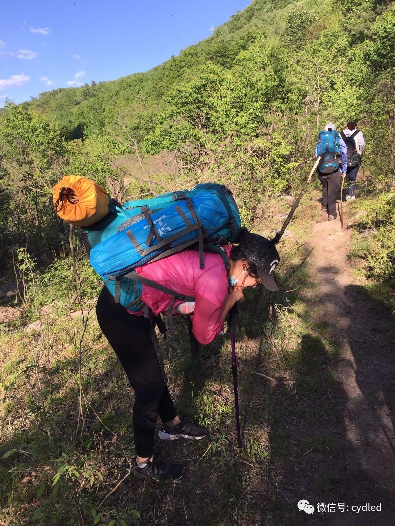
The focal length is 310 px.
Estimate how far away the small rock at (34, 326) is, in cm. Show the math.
Edge pixels: (23, 331), (42, 324)
True size ≈ 30.7 cm
Size in the image = √((42 - 23)² + (331 - 324)²) = 20 px
Distance = focal length × true size / size in the image = 310 × 30.7 / 20 = 475.9 cm
